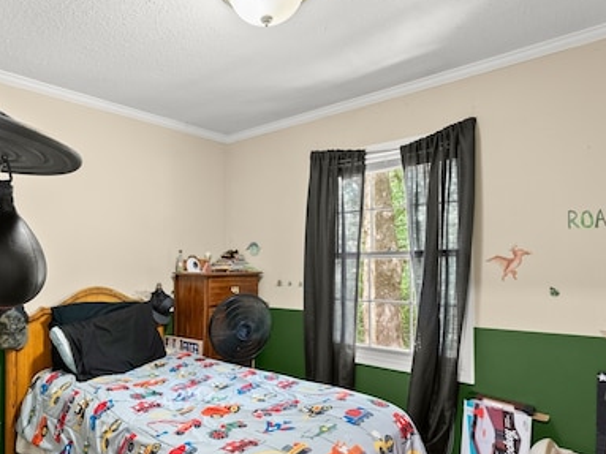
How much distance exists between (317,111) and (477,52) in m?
1.20

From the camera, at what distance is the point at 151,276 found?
338cm

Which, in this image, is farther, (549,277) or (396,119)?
(396,119)

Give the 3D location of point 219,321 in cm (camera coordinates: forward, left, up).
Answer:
(272, 56, -62)

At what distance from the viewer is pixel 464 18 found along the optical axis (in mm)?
2417

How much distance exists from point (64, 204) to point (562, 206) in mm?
3081

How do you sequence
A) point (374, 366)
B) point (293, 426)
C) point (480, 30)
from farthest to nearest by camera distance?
point (374, 366) → point (480, 30) → point (293, 426)

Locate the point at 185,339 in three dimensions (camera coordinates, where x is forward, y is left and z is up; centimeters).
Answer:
(330, 95, -90)

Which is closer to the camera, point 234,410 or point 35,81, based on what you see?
point 234,410

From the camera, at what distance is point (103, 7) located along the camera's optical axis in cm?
203

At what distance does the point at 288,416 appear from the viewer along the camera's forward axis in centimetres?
200

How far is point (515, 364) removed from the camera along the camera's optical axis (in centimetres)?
271

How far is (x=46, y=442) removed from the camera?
2.10 meters

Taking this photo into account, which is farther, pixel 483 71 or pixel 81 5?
pixel 483 71

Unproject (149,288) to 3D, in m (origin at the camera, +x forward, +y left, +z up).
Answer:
(3.36, 1.26, -0.51)

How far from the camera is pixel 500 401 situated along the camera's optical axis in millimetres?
2694

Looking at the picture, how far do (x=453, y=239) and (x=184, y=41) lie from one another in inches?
78.3

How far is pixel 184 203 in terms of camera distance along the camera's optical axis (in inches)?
147

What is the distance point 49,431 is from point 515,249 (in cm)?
285

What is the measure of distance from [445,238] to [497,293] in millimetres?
445

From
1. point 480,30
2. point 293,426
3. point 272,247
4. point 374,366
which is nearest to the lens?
point 293,426

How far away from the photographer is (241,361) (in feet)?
9.31

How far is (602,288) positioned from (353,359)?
1.52 meters
